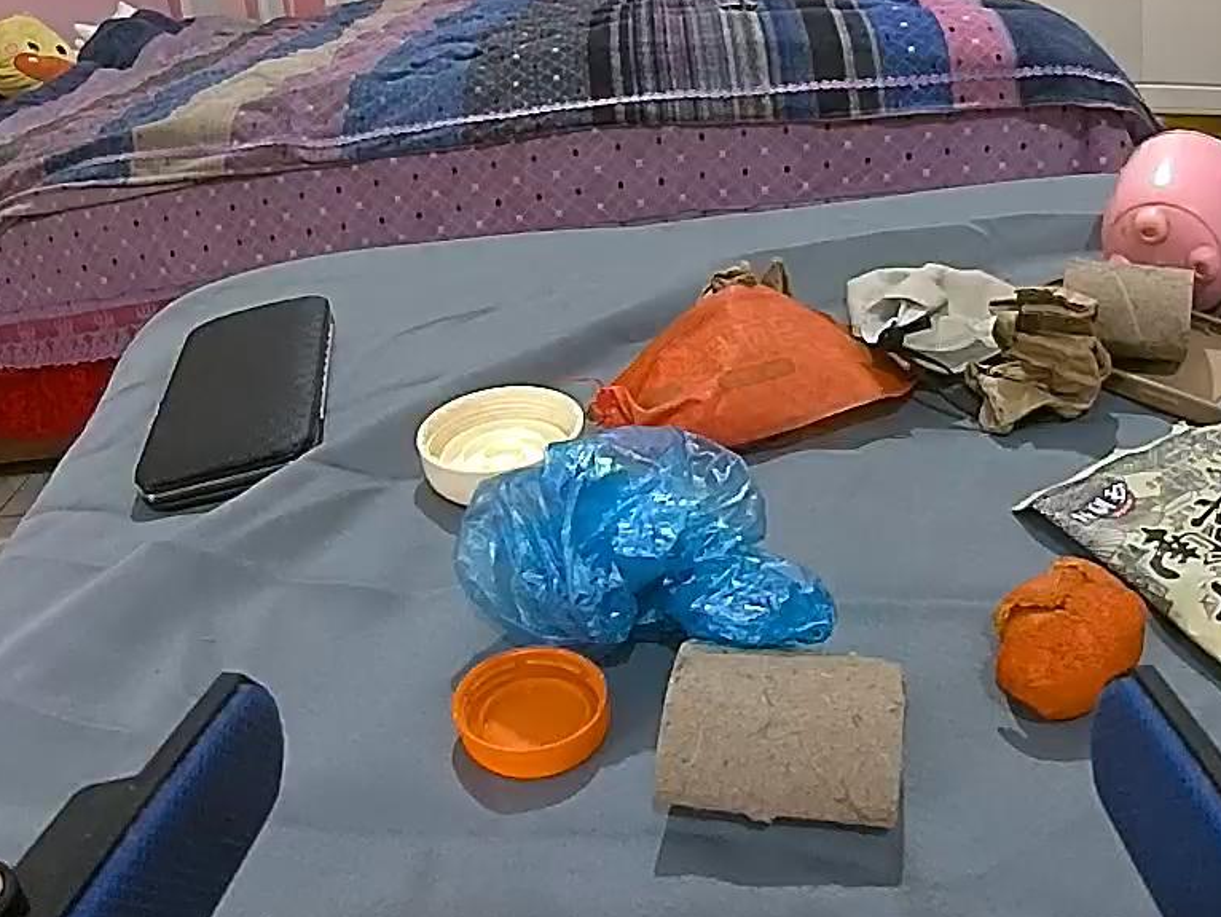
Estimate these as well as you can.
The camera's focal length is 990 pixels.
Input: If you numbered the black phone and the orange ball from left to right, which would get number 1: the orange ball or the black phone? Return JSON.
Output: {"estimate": "the black phone"}
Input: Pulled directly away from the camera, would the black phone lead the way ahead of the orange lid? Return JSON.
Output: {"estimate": "yes"}
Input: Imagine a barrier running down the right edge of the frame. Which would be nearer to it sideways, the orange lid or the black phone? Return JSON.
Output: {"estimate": "the orange lid"}
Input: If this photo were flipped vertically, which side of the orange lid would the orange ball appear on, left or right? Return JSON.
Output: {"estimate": "right"}
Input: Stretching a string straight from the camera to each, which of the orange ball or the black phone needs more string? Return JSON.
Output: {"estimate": "the black phone"}
